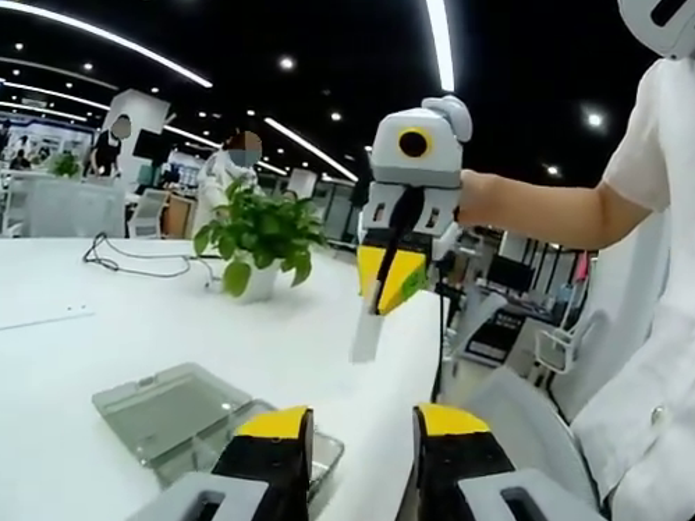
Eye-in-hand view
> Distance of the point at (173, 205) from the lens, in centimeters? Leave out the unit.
392.1
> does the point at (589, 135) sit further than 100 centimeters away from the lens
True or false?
true
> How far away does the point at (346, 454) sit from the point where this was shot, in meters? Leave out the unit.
0.294
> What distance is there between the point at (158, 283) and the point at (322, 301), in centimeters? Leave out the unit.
50.9
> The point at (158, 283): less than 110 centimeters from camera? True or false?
true
